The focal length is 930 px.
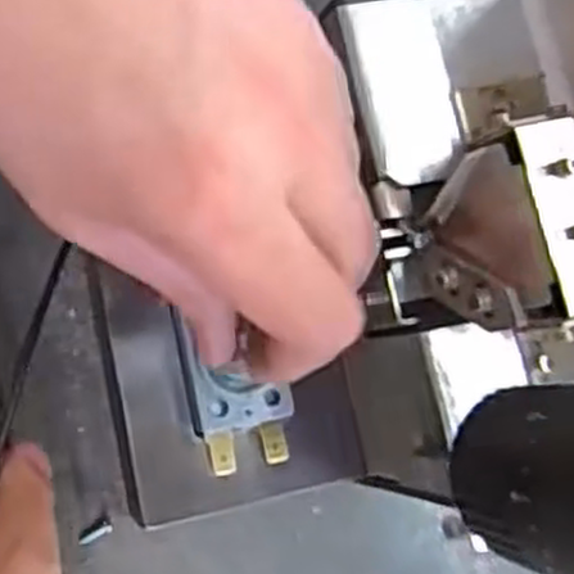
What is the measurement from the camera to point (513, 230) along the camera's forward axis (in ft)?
0.728

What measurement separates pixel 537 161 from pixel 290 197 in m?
0.064

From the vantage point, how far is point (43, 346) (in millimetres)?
283

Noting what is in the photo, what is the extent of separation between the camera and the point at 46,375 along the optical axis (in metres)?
0.283

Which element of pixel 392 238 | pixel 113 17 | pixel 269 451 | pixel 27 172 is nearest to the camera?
pixel 113 17

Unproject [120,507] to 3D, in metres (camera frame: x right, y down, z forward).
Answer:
(-0.050, 0.064, 0.286)

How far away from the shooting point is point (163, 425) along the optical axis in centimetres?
26.9

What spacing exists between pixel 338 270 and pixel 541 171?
0.177 feet

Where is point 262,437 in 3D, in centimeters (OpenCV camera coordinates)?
(-0.8, 4.1, 27.5)

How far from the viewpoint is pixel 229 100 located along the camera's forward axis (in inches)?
7.12

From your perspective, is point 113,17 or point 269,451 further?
point 269,451

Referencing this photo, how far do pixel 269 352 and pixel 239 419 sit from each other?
59mm

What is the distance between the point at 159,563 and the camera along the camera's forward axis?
0.288m

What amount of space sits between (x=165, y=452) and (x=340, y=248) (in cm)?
9.6

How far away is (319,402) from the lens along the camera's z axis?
282mm

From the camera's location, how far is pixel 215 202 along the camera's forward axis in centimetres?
18.3

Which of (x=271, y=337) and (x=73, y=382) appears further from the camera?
(x=73, y=382)

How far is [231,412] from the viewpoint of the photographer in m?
0.266

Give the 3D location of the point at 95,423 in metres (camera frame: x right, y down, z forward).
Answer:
(-0.058, 0.040, 0.287)

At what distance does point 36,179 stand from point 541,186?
11.4cm

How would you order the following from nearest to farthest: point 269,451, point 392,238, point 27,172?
point 27,172 → point 392,238 → point 269,451

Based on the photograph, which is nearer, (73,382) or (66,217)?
(66,217)

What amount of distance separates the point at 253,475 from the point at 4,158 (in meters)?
0.120
